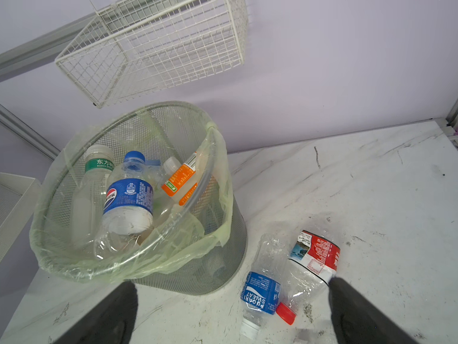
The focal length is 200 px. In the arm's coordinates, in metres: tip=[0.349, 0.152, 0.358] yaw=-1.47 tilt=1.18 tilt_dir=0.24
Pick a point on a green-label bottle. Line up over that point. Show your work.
Green-label bottle: pixel (98, 164)
Going straight down, the gripper lands at: (293, 337)
Offset right in the image ≈ -0.235 m
Offset up in the image ≈ 0.188 m
Image right, in the arm's axes = (cos(yaw), sin(yaw)) = (cos(-1.47), sin(-1.47)) = (0.101, -0.995)
Image up, in the arm's axes = (-sin(yaw), cos(yaw)) = (0.995, 0.101)
Move = offset right × image right + offset up × image up = -0.235 × (0.101, -0.995) + 0.188 × (0.995, 0.101) = (0.163, 0.253) m
Target = tip + move = (0.349, 0.152) + (0.163, 0.253) = (0.512, 0.405) m
Distance to move = √(0.163² + 0.253²) = 0.301 m
Lined up before the move (within 0.02 m)? 0.301 ≥ 0.02, so no
